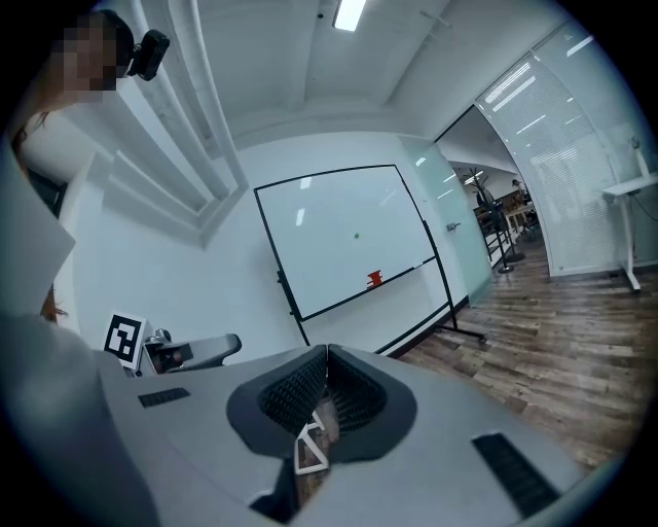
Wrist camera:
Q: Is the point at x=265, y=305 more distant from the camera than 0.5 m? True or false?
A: true
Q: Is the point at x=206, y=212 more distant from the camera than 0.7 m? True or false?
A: true
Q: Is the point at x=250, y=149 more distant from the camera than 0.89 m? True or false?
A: true
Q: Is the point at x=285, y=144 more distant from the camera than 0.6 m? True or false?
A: true
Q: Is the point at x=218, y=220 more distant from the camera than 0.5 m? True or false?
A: true
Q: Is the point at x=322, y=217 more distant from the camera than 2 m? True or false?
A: false
